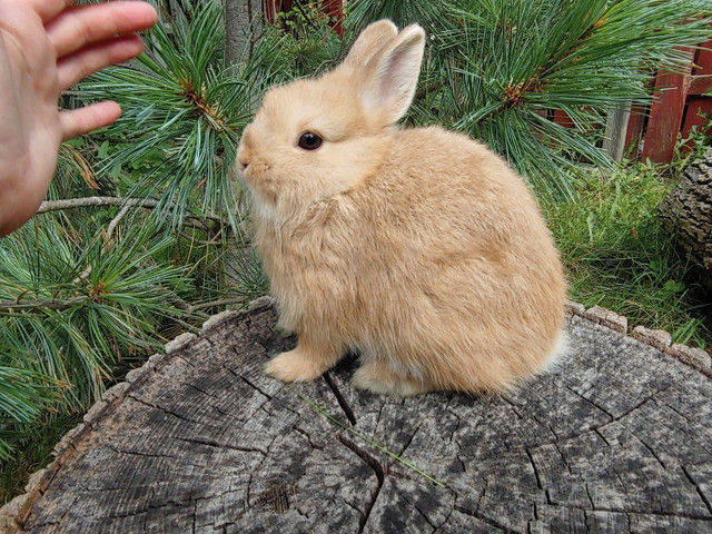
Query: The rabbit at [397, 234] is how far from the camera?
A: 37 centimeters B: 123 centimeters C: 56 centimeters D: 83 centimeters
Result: A
